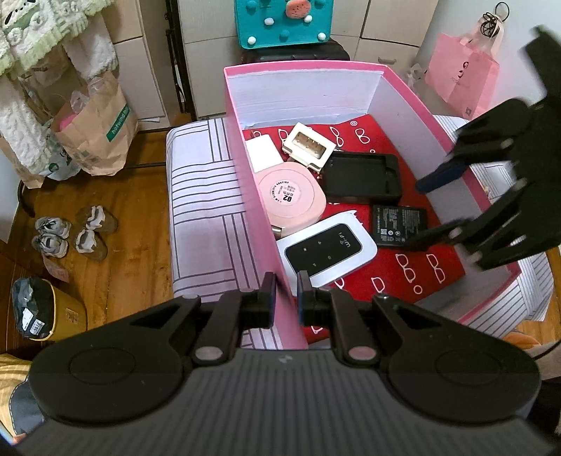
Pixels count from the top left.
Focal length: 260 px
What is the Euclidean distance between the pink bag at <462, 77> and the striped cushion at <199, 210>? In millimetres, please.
1006 mm

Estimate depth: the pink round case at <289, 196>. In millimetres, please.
255 mm

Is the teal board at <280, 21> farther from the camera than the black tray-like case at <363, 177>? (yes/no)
yes

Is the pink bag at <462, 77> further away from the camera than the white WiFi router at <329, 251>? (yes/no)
yes

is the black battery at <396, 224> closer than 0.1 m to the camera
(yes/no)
no

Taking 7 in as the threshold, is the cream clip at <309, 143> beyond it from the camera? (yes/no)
yes

